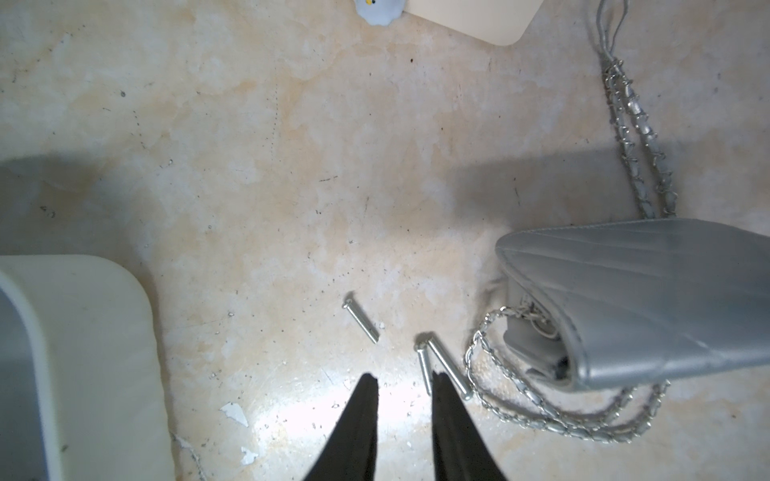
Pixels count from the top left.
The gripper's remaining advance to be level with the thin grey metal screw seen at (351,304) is 0.079 m.
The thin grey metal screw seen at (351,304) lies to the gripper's left.
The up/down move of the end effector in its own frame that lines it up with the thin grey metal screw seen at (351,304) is 0.029 m down.
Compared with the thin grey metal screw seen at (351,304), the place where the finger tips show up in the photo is lower.
